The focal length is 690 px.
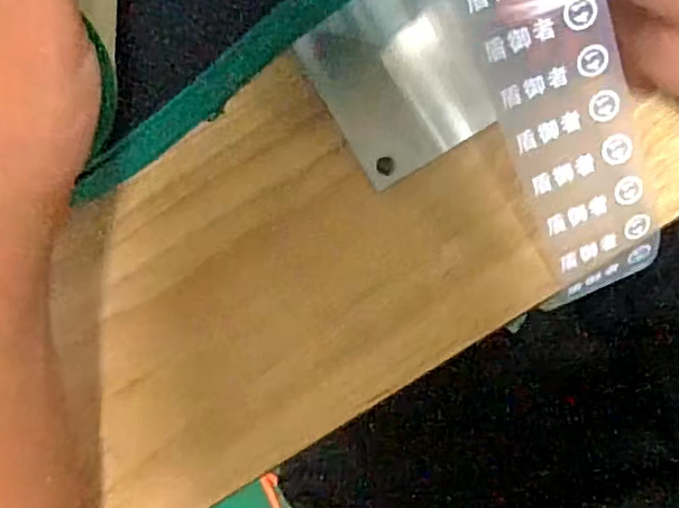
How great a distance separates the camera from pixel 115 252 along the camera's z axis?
289 millimetres

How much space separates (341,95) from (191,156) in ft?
0.22

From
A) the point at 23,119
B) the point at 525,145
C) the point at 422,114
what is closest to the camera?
the point at 23,119

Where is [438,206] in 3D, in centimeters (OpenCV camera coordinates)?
(3.9, -1.8, 26.7)

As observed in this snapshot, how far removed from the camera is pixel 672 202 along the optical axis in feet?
0.81

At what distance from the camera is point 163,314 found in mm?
290

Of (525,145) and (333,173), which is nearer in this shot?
(525,145)

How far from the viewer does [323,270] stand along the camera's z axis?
280 millimetres

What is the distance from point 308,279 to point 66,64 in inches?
4.85

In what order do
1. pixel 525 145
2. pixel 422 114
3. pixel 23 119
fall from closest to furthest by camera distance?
pixel 23 119, pixel 525 145, pixel 422 114

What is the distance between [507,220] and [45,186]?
0.16 meters

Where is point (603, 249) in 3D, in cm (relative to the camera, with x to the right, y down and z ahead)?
(9.7, -0.2, 24.7)

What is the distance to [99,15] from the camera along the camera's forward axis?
21.8cm

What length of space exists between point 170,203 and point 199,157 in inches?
0.87

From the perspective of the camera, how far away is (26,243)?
209 mm

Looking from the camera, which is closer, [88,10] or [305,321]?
[88,10]

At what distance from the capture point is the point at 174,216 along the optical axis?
289mm

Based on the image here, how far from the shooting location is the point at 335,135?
0.28 metres

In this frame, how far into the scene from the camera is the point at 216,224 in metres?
0.29

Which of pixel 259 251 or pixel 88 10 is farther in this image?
pixel 259 251

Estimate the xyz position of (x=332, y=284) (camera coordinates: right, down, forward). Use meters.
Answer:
(-0.002, 0.012, 0.279)

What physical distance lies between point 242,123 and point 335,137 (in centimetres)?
3.8

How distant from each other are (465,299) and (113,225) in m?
0.14
